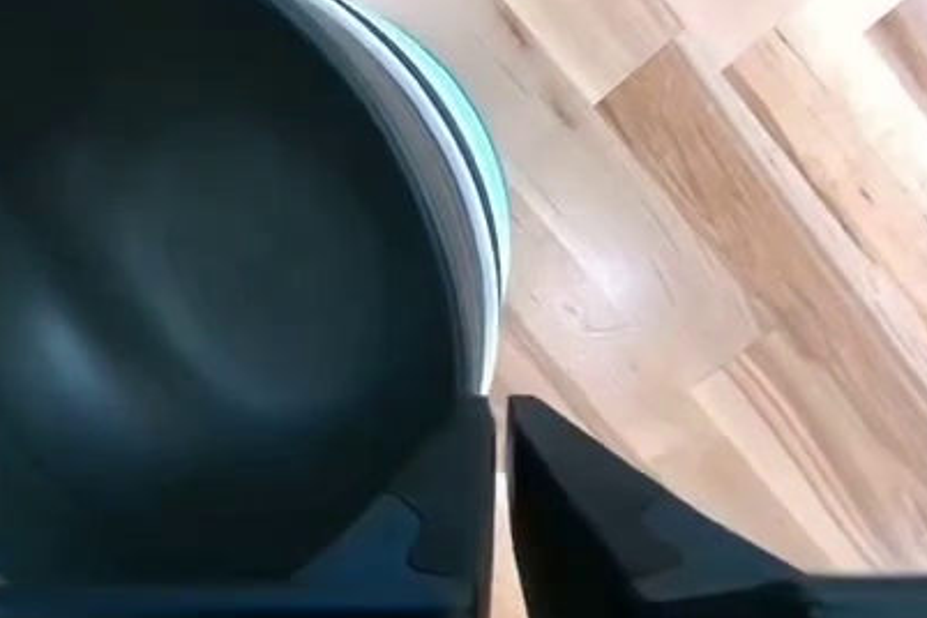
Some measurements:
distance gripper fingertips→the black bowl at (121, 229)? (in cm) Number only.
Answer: 13
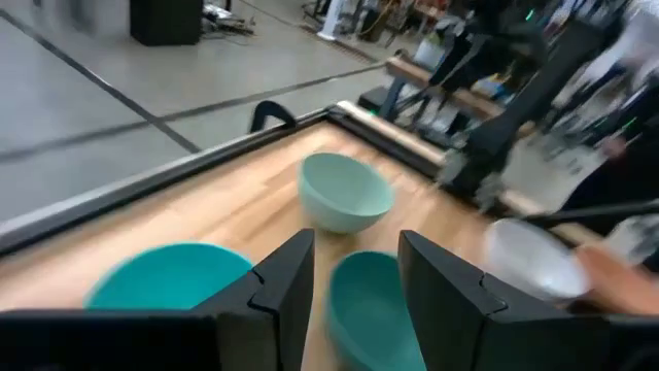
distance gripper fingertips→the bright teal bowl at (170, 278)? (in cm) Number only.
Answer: 26
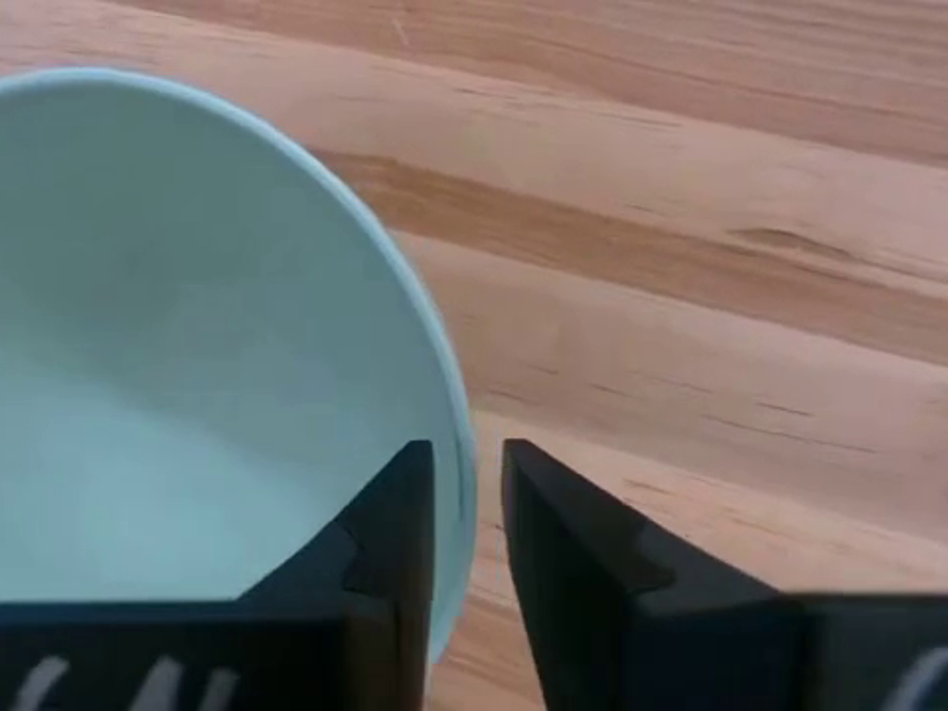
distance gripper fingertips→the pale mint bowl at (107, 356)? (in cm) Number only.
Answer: 12
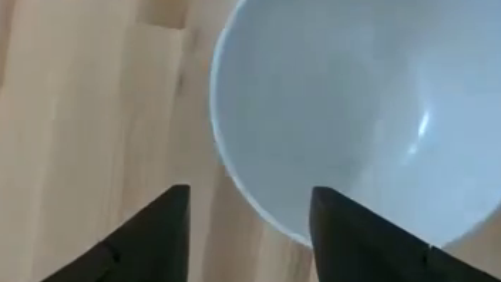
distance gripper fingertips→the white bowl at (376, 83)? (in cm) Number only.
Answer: 19
